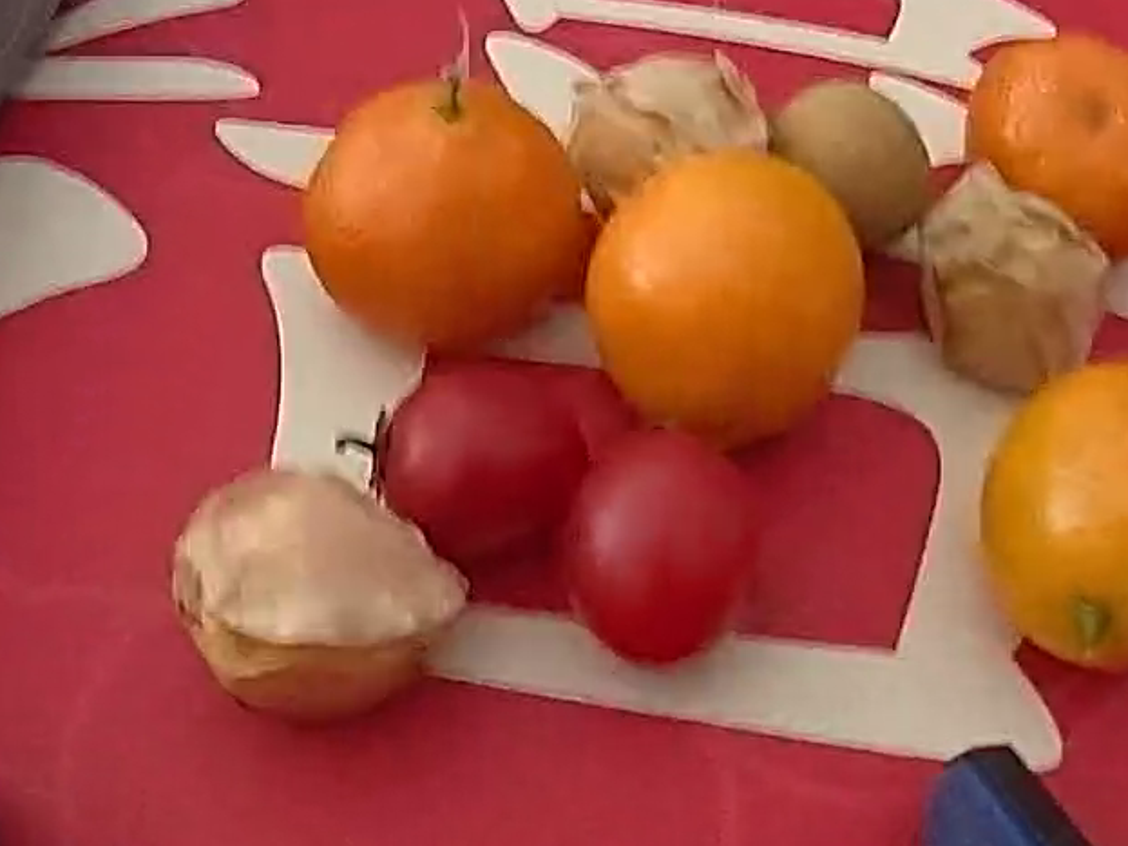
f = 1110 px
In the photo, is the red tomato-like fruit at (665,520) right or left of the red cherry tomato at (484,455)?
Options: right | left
right

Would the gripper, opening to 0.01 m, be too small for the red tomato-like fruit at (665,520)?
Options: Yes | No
Yes

